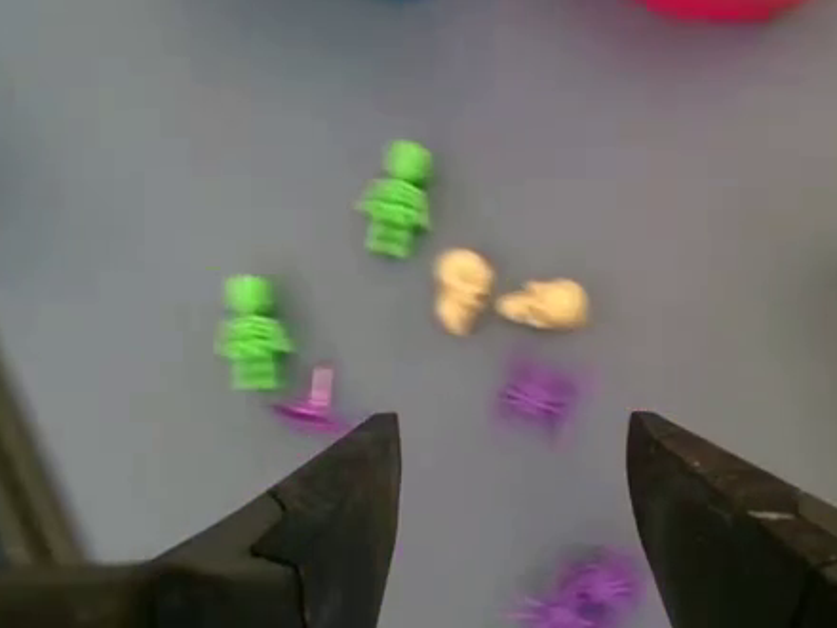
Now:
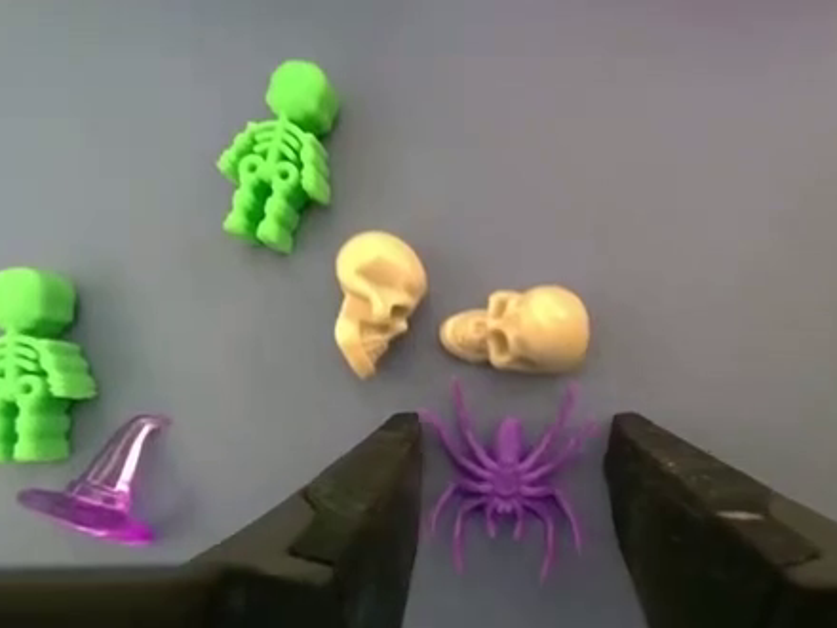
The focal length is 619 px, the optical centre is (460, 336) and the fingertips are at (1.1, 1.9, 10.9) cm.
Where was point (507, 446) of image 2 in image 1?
[537, 374]
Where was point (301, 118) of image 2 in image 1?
[412, 179]
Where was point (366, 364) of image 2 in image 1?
[461, 328]
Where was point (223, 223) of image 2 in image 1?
[364, 243]
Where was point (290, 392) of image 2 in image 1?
[412, 343]
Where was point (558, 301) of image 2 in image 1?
[568, 291]
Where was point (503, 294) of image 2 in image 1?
[534, 283]
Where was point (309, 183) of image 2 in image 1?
[420, 220]
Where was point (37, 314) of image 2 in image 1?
[258, 303]
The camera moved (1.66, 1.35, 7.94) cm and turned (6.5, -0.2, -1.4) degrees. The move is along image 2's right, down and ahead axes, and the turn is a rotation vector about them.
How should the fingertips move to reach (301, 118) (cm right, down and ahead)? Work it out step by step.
In image 1: (412, 179)
Lens distortion: small
Corrected for the turn = (412, 179) rotated by (-6.5, 0.2, 1.4) degrees = (418, 251)
Parallax in y = 251 − 118 = 133 px
Pixels from centre = 251 − 336 = -85 px
Depth = (focal length × move down − pixels from centre × move ahead) / parallax = (619 × 1.35 − (-85) × 7.94) / 133 = (835.65 − (-674.9)) / 133 = 1510.55 / 133 = 11.4 cm
Right of the camera = (x − centre x) × depth / focal length = (301 − 460) × 11.4 / 619 = -2.9 cm
Down from the camera = (y − centre y) × depth / focal length = (118 − 336) × 11.4 / 619 = -4.0 cm
Offset = (right, down, depth) − fingertips = (-2.9, -4.0, 11.4) − (1.1, 1.9, 10.9) = (-4.0, -5.9, 0.5) cm
Between the fingers? no
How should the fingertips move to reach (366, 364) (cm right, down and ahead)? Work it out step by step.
In image 1: (461, 328)
Lens distortion: small
Corrected for the turn = (461, 328) rotated by (-6.5, 0.2, 1.4) degrees = (463, 398)
Parallax in x = 463 − 366 = 97 px
Pixels from centre = 463 − 460 = 3 px
Depth = (focal length × move right − pixels from centre × move ahead) / parallax = (619 × 1.66 − 3 × 7.94) / 97 = (1027.54 − 23.82) / 97 = 1003.72 / 97 = 10.3 cm
Right of the camera = (x − centre x) × depth / focal length = (366 − 460) × 10.3 / 619 = -1.6 cm
Down from the camera = (y − centre y) × depth / focal length = (364 − 336) × 10.3 / 619 = 0.5 cm
Offset = (right, down, depth) − fingertips = (-1.6, 0.5, 10.3) − (1.1, 1.9, 10.9) = (-2.7, -1.4, -0.6) cm
Between the fingers? maybe
